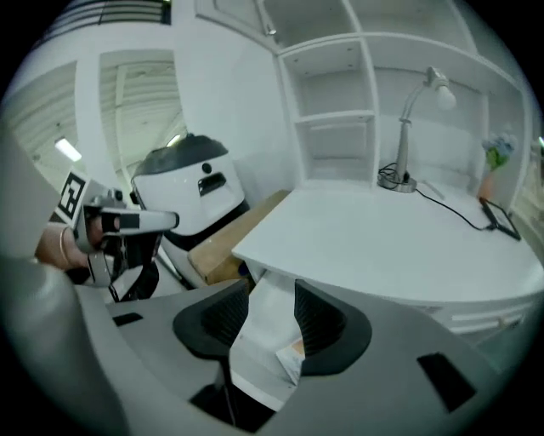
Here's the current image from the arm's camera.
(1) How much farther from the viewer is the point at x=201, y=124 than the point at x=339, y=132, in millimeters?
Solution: 407
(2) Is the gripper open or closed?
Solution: The gripper is open.
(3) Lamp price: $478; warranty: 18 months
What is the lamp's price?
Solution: The lamp's price is $478.
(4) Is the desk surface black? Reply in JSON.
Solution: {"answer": "no"}
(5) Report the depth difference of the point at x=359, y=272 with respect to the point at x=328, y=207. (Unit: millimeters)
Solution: -175
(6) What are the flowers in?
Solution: A vase
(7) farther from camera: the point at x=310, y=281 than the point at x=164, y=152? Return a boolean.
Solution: False
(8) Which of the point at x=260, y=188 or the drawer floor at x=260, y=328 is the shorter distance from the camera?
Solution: drawer floor at x=260, y=328
